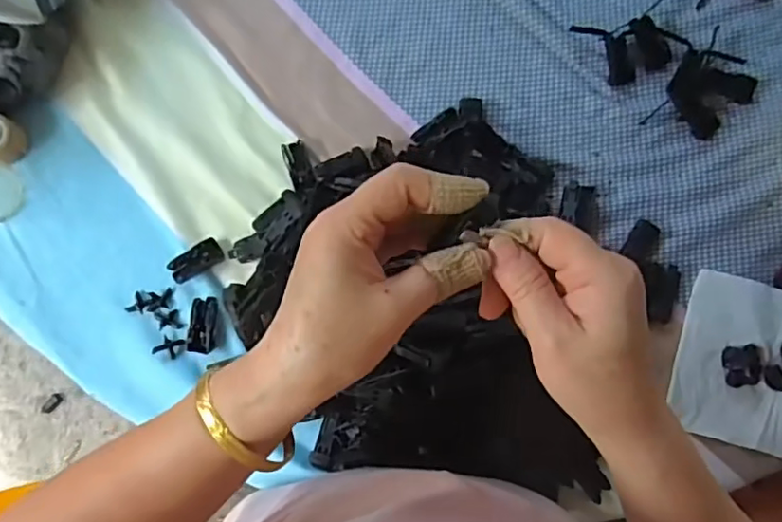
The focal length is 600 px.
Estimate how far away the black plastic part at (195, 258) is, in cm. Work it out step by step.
Opposite edges: (171, 275), (221, 246)
Physical span ~ 4.9 cm
Span in the image = sqrt((221 - 171)**2 + (275 - 246)**2) = 58 px
Distance = focal length * physical span / span in the image = 600 * 4.9 / 58 = 50.7 cm
